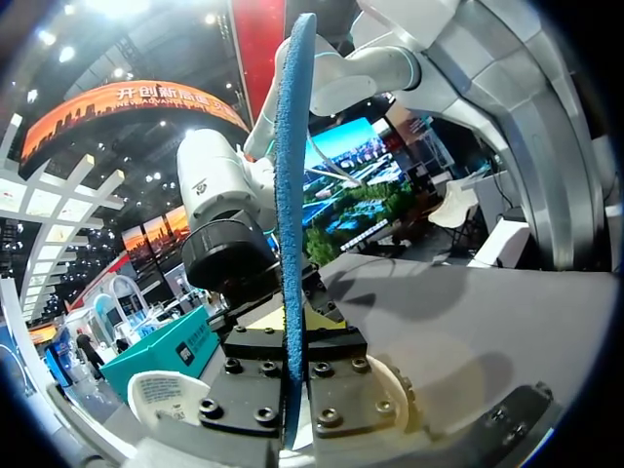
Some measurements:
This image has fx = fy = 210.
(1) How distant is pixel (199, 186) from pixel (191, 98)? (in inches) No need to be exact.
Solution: I'd say 187 inches.
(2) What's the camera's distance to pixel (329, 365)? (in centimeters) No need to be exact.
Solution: Maybe 7 centimeters.
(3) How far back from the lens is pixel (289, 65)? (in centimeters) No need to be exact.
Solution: 6 centimeters or so.
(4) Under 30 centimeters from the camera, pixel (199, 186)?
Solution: yes
